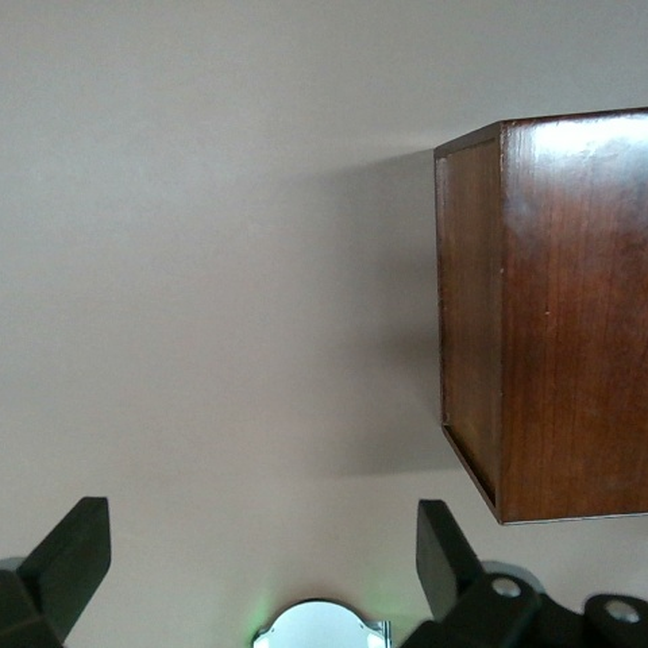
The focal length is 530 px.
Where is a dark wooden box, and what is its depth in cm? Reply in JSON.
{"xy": [581, 222], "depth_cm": 41.1}
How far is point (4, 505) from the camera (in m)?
0.72
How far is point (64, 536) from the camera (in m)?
0.12
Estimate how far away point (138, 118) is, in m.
0.60
